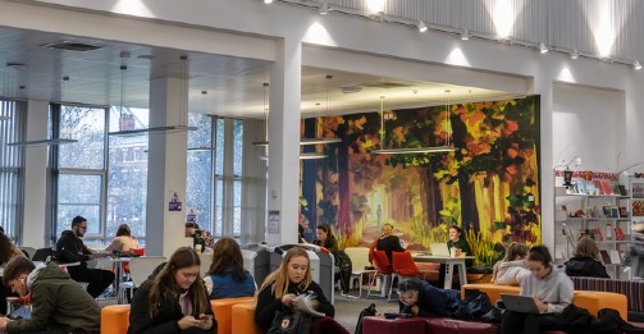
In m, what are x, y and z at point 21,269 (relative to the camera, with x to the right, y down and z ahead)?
(-2.02, 0.69, 6.88)

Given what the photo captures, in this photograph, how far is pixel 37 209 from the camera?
730 inches

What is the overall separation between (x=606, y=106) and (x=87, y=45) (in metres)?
9.26

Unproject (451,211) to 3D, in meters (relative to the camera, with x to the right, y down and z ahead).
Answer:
(2.26, 0.78, 17.66)

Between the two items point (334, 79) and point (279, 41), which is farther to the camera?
point (334, 79)

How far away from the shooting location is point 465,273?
55.1ft

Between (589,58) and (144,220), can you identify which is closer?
(589,58)

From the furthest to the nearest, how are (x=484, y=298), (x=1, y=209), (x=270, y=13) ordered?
(x=1, y=209), (x=270, y=13), (x=484, y=298)

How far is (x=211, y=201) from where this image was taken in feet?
71.0

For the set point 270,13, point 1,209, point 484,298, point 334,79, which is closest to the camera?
point 484,298

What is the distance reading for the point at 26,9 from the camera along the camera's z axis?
35.9ft

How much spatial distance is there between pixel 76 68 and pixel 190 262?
29.1 ft

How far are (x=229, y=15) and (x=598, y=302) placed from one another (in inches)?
226

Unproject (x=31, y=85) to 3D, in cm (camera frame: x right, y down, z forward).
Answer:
(-466, -131, 1635)

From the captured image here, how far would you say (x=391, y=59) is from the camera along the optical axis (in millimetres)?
14354

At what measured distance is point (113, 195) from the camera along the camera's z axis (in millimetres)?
19875

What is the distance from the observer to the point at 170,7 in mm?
11710

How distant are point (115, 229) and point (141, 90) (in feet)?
12.9

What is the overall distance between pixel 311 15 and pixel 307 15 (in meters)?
0.07

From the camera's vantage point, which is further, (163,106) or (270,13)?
(163,106)

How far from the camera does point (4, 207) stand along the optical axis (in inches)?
717

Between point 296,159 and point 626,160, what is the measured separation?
7.07 metres

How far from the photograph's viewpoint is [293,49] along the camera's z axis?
12893 mm
